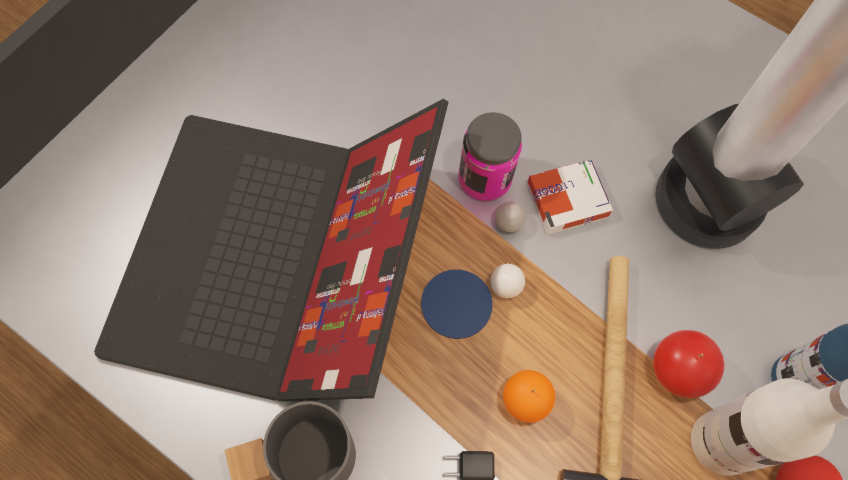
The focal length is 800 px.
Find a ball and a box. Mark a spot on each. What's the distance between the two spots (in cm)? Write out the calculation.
Ball: at (507, 281), depth ≈ 96.8 cm
Box: at (569, 196), depth ≈ 103.3 cm
Offset across the image ≈ 13.8 cm
Depth offset = 103.3 - 96.8 = 6.5 cm
Distance = √(offset across the image² + depth offset²) = √(13.8² + 6.5²) = 15.3 cm
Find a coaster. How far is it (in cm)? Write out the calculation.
Pixel: (456, 304)
Edges: (425, 288), (488, 320)
Span in the image = √((488 - 425)² + (320 - 288)²) = 71 px
True span ≈ 8.9 cm
Distance from the camera = focal length · true span / span in the image = 800 · 8.9 / 71 = 100.3 cm
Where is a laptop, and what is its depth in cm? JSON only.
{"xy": [274, 259], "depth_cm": 100.2}
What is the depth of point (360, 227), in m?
0.936
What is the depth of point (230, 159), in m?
1.053
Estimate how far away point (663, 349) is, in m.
0.928
